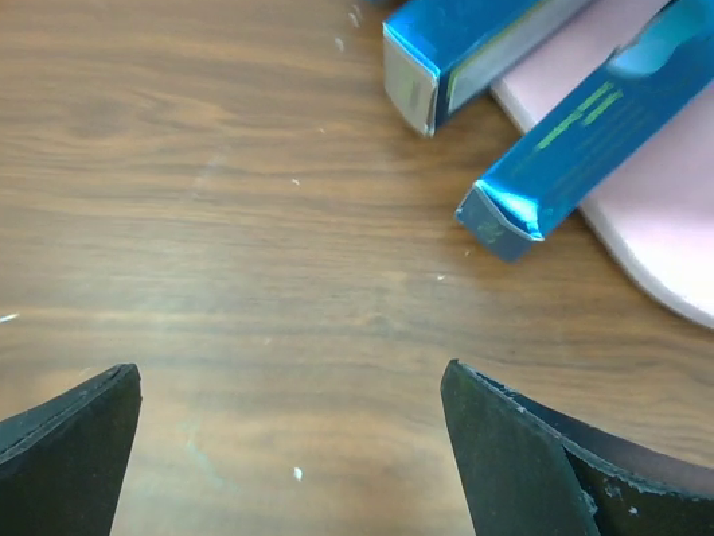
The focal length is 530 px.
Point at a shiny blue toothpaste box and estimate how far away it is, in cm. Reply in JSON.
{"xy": [652, 77], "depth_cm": 23.3}
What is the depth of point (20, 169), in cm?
36.0
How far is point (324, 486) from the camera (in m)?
0.299
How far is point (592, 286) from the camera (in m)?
0.296
